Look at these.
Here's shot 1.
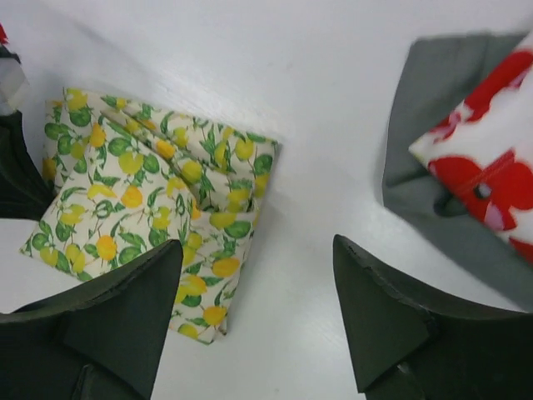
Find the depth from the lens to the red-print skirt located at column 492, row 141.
0.22 m

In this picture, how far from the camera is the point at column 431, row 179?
0.26 m

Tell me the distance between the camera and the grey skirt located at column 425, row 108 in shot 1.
0.28 m

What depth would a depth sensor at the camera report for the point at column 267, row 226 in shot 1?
0.31 m

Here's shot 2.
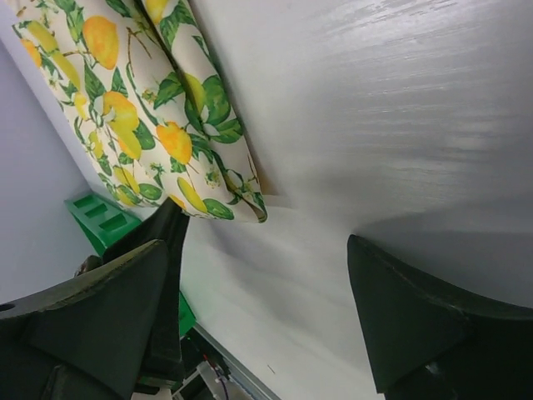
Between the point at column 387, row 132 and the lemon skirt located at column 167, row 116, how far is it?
0.10 m

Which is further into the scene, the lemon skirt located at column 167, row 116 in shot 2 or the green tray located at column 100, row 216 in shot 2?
the green tray

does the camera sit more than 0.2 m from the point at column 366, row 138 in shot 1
yes

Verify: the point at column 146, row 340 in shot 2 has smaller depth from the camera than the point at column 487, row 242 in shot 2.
no

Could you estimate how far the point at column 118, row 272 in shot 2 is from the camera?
0.10 m

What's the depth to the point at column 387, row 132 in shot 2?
0.10 m

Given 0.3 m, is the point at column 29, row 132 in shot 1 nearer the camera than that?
no

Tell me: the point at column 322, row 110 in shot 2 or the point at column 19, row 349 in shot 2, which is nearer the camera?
the point at column 19, row 349 in shot 2

